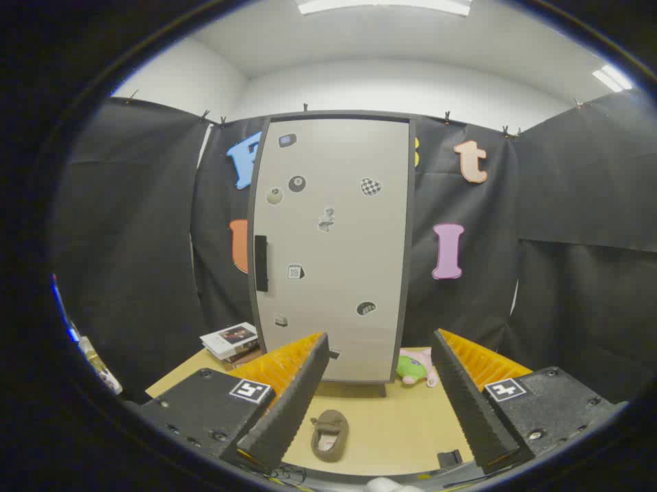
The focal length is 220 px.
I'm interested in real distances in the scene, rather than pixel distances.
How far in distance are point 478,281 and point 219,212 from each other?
144.5 cm

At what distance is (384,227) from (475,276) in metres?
0.819

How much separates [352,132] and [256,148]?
0.842 metres

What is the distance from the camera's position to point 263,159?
51.6 cm

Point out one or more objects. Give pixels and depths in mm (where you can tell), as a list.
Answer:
- wooden table (395, 424)
- tall grey shoe cabinet (333, 246): 506 mm
- dark handle (261, 263): 531 mm
- brown slipper (330, 435)

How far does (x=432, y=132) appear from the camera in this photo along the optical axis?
3.197ft

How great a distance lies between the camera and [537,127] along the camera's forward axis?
597mm

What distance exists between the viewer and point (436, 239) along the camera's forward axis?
994mm

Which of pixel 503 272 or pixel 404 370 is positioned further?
pixel 503 272

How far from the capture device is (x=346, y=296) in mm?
512

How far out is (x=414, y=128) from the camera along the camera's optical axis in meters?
0.453

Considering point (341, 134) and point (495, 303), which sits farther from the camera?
point (495, 303)

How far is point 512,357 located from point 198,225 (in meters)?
1.946

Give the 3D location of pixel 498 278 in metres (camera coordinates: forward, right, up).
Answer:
(0.926, 0.888, -0.195)

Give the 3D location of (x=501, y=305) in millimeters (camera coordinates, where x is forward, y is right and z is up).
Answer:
(927, 937, -377)

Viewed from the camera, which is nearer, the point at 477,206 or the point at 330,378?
the point at 330,378

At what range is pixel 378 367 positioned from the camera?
1.697 feet

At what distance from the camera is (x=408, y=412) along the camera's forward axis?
45.8 cm
